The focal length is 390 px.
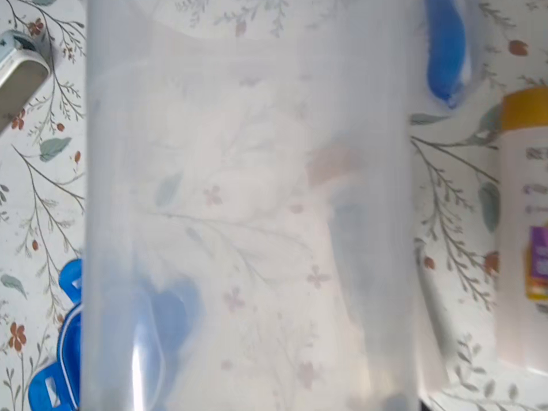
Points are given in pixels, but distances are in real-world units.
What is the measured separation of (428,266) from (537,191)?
0.060 metres

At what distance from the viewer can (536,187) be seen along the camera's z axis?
17.9 cm

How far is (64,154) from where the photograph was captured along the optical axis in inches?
11.50

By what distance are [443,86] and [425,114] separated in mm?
17

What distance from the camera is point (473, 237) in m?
0.203

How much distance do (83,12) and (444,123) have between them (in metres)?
0.283

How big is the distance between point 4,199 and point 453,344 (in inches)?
13.16

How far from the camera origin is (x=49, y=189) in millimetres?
292

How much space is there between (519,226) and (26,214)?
1.074ft

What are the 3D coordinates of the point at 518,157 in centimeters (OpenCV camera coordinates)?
(11.3, -2.1, 18.4)

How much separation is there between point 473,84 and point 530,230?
3.11 inches

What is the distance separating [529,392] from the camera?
18.9 cm

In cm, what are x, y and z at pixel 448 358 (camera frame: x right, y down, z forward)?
(8.7, 7.1, 20.0)

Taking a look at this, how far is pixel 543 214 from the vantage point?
0.176m

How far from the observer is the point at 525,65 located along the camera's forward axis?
0.672 ft

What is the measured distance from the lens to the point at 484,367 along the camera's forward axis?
0.641 ft

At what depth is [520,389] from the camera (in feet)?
0.623

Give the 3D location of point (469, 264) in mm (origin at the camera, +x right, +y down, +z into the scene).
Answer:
(99, 28, 202)
